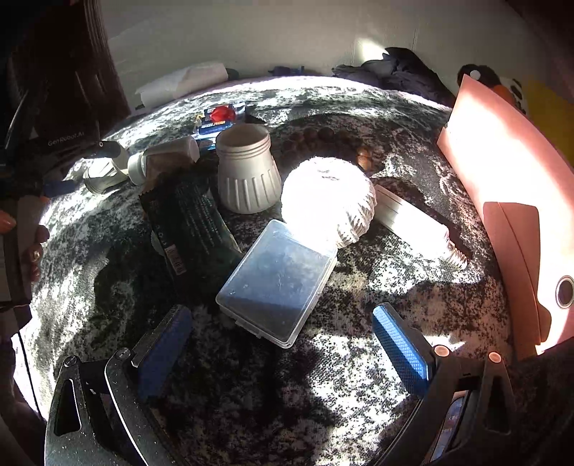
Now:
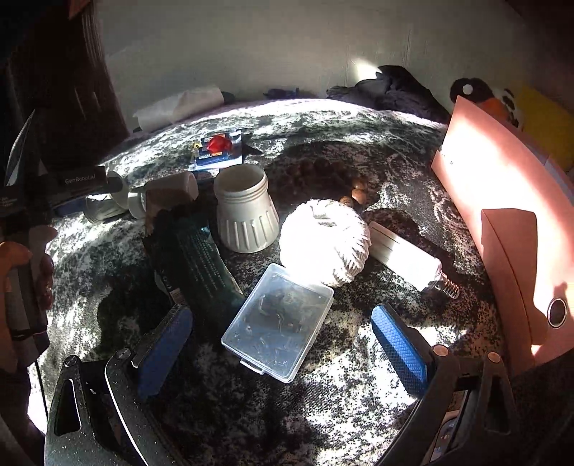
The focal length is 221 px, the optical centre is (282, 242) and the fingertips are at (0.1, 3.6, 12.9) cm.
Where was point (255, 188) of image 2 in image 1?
[257, 144]
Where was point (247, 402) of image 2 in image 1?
[242, 369]
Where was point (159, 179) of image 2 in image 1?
[159, 145]
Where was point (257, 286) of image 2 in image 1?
[256, 242]
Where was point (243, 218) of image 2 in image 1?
[244, 175]
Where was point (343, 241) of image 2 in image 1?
[347, 196]
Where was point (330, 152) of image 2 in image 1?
[335, 123]
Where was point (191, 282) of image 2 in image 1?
[188, 240]
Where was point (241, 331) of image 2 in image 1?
[237, 288]
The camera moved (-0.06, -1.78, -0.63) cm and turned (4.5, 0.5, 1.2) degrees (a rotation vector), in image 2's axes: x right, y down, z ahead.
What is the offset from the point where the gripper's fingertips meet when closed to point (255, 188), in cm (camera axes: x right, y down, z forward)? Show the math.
Same point in image 1: (257, 144)
Lens distortion: too large to triangulate
Depth by eye: about 15.4 cm
Right of the camera = (x - centre x) * depth / focal length = (255 - 282) * 15.4 / 221 = -1.9 cm
Down from the camera = (y - centre y) * depth / focal length = (188 - 242) * 15.4 / 221 = -3.8 cm
Offset = (right, down, depth) - fingertips = (-1.9, -3.8, 15.4) - (0.1, 3.6, 12.9) = (-2.0, -7.4, 2.5) cm
Between the fingers? no
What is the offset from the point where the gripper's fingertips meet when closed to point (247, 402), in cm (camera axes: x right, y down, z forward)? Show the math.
Same point in image 1: (242, 369)
Lens distortion: too large to triangulate
Depth by eye: about 11.3 cm
Right of the camera: about -2.3 cm
Down from the camera: about 10.2 cm
Offset = (right, down, depth) - fingertips = (-2.3, 10.2, 11.3) - (0.1, 3.6, 12.9) = (-2.4, 6.6, -1.6) cm
Between the fingers? no
